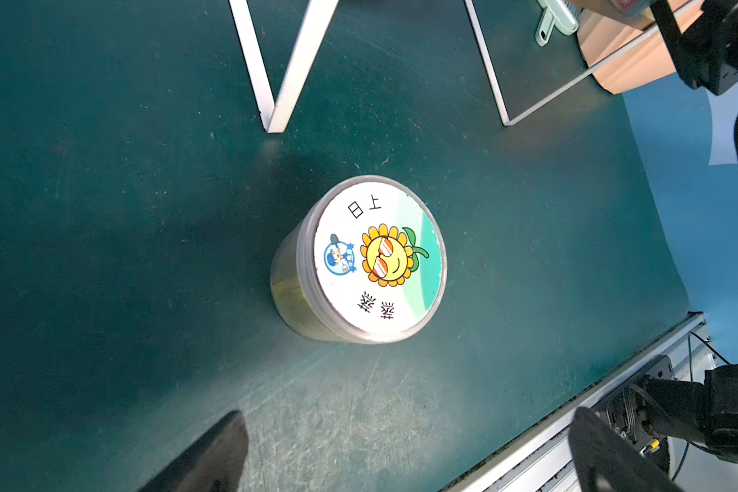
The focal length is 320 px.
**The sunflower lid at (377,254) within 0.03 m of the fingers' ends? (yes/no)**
no

